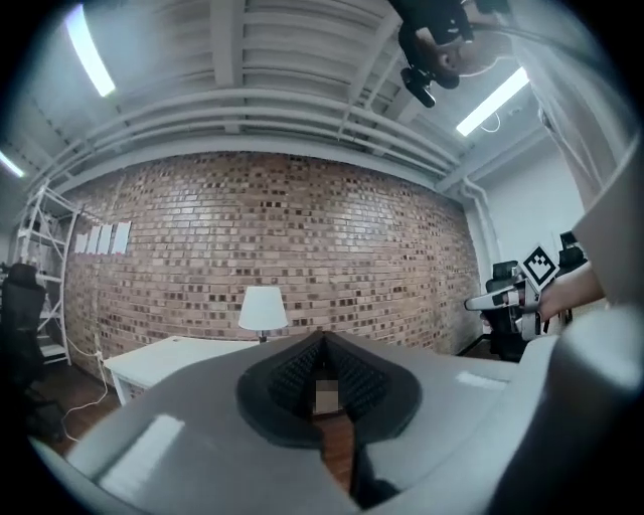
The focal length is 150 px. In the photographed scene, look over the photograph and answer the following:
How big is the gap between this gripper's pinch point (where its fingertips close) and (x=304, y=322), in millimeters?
1025

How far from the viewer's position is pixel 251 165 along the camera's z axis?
1200 mm

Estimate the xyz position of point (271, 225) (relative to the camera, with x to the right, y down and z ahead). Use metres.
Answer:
(-0.391, -0.236, 1.128)

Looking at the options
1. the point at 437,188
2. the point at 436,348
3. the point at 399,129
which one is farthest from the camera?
the point at 437,188

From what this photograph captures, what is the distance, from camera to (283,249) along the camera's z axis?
1.11 m

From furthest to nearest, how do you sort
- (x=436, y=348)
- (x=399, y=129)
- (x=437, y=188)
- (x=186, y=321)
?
(x=437, y=188)
(x=436, y=348)
(x=399, y=129)
(x=186, y=321)

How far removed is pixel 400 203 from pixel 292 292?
1509 mm

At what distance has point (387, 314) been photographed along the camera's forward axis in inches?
48.16

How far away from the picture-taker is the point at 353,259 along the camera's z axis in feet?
4.10

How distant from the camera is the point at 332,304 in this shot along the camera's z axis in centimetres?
111.7

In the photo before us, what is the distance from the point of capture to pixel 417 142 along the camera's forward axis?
4.759ft

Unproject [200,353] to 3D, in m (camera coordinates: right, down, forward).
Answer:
(-0.653, 0.526, 0.606)

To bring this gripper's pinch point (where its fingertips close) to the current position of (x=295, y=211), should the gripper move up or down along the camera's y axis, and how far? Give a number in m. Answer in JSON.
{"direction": "up", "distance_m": 0.420}

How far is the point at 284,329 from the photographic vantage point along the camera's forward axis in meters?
0.99

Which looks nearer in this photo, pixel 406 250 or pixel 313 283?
pixel 313 283

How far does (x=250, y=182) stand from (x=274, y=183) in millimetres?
210

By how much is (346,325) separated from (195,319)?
110.9 cm

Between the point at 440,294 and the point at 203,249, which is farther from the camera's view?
the point at 440,294

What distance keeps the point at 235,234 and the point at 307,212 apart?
59.1 centimetres

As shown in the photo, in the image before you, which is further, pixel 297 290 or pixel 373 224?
pixel 373 224

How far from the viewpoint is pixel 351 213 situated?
1.35m

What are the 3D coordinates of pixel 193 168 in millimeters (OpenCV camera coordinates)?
(-1191, -819, 1044)

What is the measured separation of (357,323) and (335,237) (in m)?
0.72

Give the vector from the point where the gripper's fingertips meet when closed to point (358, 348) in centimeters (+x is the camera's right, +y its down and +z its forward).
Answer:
(1.4, 0.1, -3.0)

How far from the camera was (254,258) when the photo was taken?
1.04m

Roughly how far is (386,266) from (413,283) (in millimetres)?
364

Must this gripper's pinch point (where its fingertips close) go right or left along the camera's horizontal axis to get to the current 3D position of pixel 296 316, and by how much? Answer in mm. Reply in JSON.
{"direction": "left", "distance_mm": 189}
